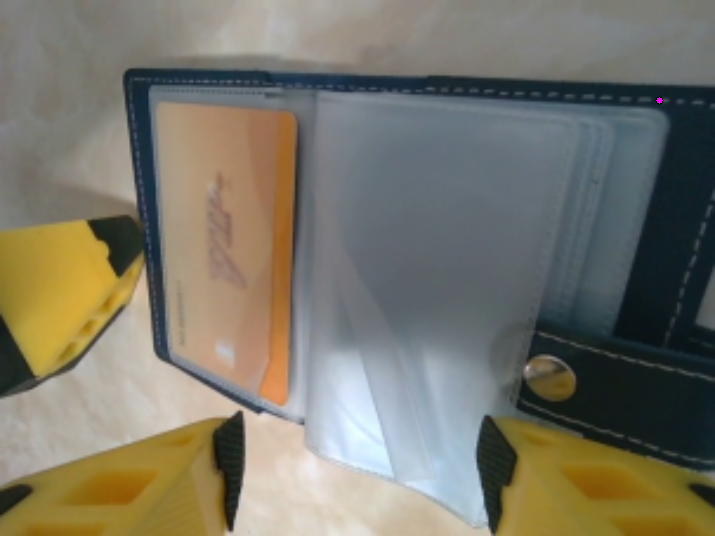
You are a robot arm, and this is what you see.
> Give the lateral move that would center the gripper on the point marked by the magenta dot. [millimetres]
Probably 51 mm right.
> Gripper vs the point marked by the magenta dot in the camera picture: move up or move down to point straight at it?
Looks like up.
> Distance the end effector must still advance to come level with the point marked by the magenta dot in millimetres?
The point marked by the magenta dot is 11 mm ahead.
